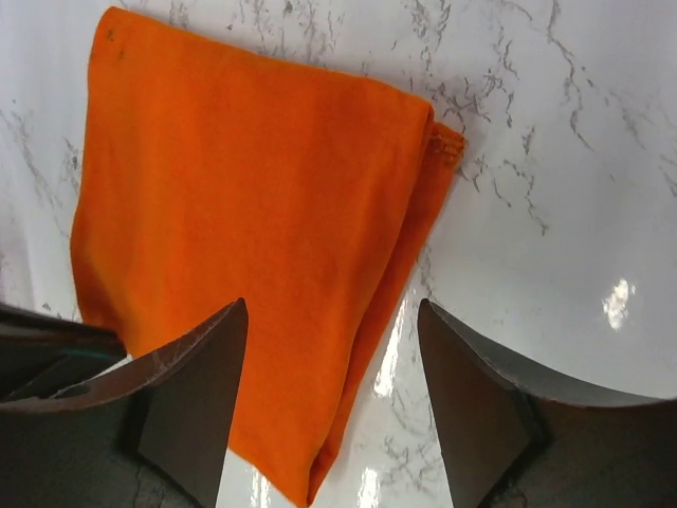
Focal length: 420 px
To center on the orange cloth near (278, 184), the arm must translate left.
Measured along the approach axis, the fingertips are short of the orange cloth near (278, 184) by 62mm.
